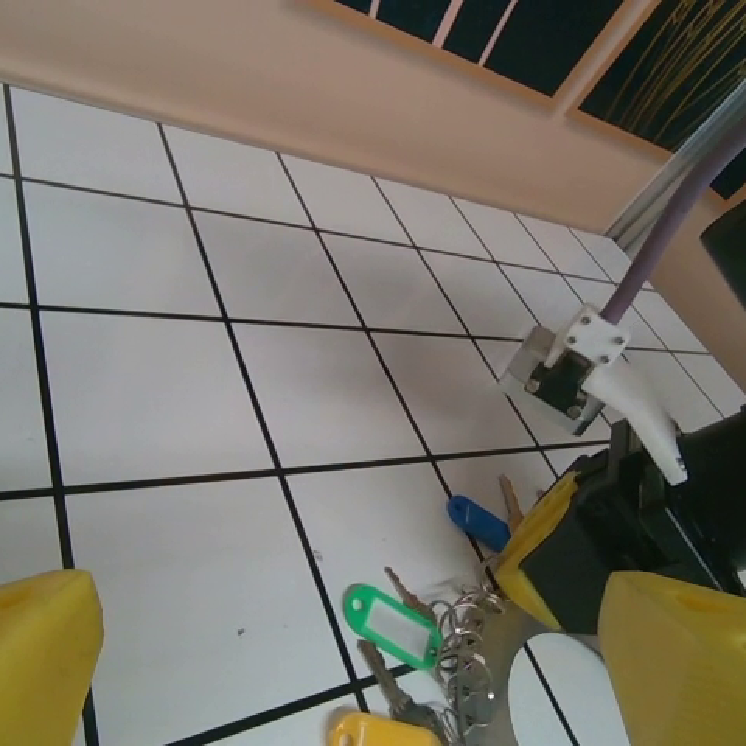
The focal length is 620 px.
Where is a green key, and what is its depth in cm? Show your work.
Pixel: (389, 620)
Endpoints: (345, 598), (437, 654)
Apparent span = sqrt((437 - 345)^2 + (654 - 598)^2) = 108 px
Physical span ≈ 4.9 cm
Depth = focal length * physical span / apparent span = 620 * 4.9 / 108 = 28.1 cm
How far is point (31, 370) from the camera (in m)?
0.268
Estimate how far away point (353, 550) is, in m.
0.288
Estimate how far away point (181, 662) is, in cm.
22.1
